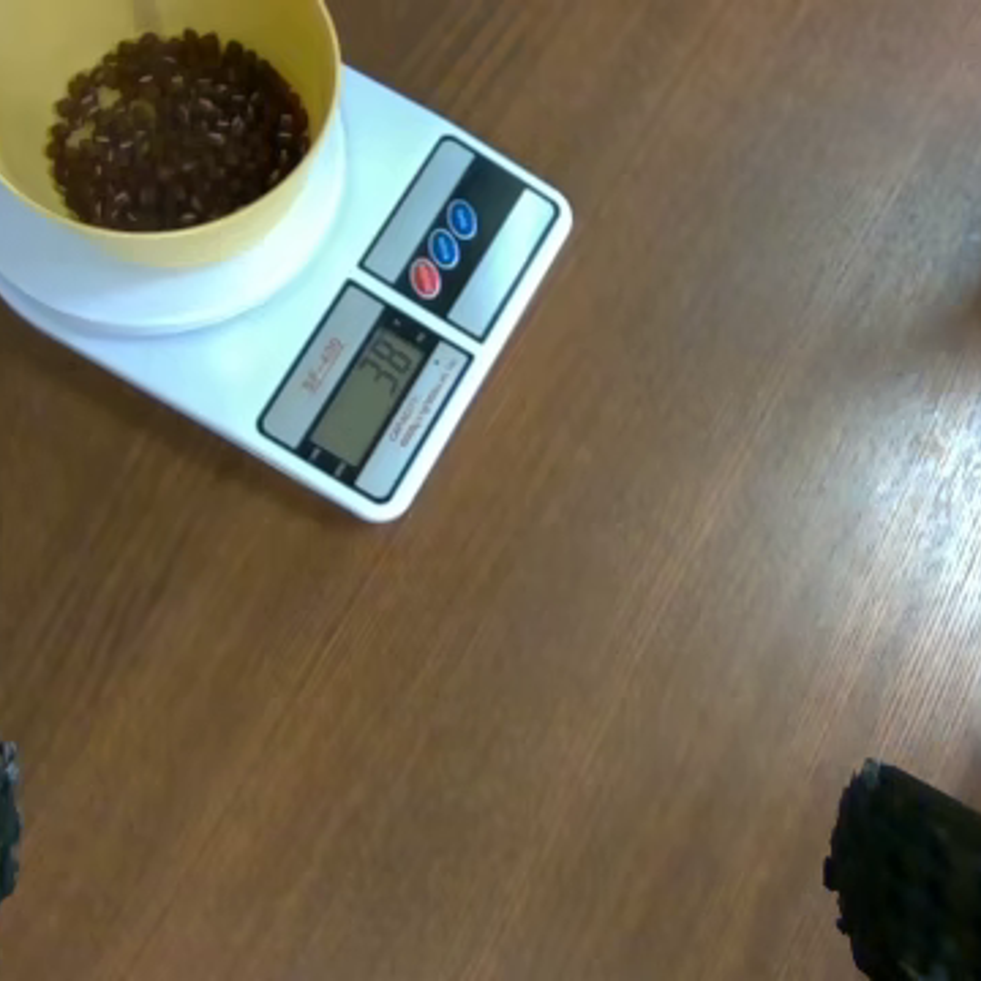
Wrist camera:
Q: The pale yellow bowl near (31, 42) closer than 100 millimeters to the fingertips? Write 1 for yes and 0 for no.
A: 0
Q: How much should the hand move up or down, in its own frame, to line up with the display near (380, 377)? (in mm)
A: 34 millimeters down
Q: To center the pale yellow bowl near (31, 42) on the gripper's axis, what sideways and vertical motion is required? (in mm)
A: 138 millimeters left and 78 millimeters up
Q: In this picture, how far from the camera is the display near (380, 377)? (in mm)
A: About 329 millimeters
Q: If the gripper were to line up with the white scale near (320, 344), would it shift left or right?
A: Left
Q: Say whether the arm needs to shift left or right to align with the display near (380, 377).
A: Left
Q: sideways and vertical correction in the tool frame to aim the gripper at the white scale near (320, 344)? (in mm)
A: 44 millimeters left and 23 millimeters down
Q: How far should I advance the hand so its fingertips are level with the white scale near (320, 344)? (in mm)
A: About 247 millimeters
